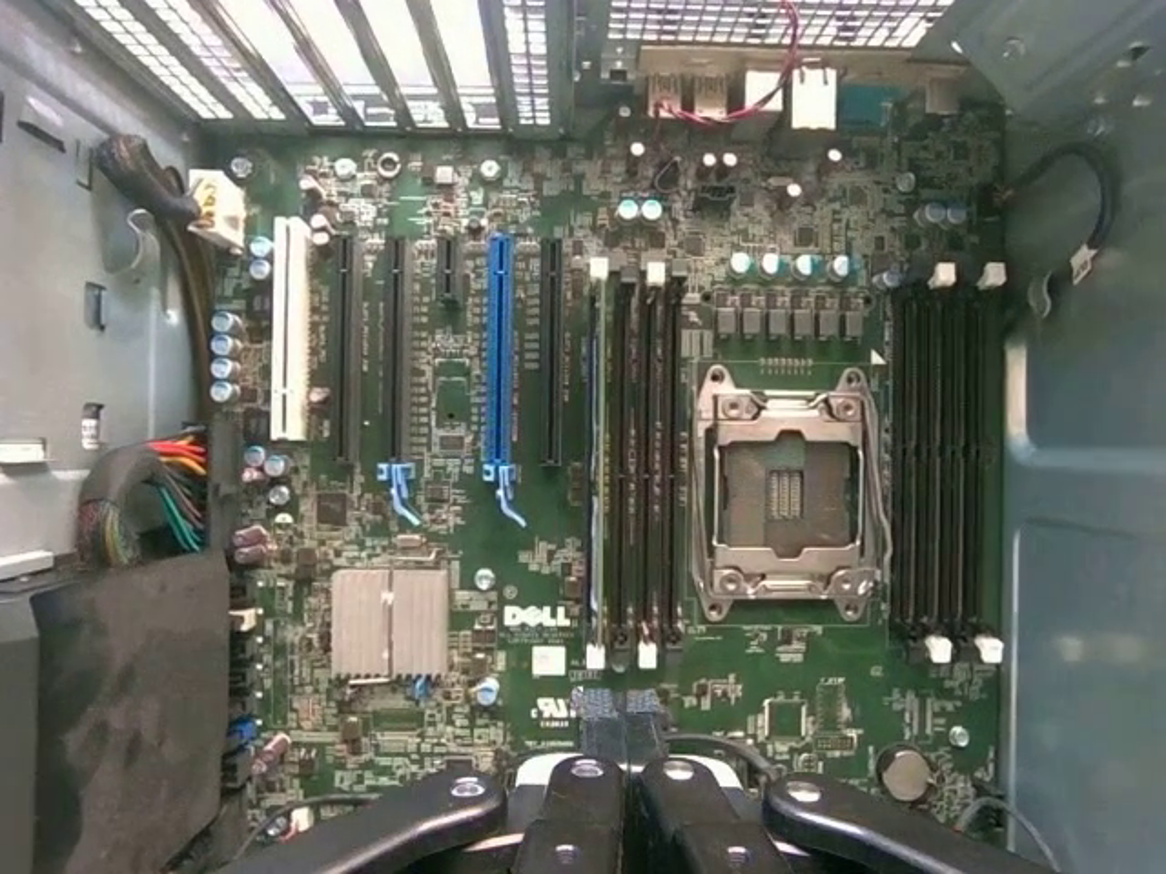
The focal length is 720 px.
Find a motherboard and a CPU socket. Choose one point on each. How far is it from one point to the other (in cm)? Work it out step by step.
Motherboard: pixel (569, 405), depth ≈ 29.5 cm
CPU socket: pixel (787, 518), depth ≈ 29.4 cm
Difference across the image ≈ 10.1 cm
Depth difference = 29.5 - 29.4 = 0.1 cm
Distance = √(difference across the image² + depth difference²) = √(10.1² + 0.1²) = 10.1 cm
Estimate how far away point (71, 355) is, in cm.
22.0
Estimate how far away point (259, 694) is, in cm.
29.0
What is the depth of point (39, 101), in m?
0.205
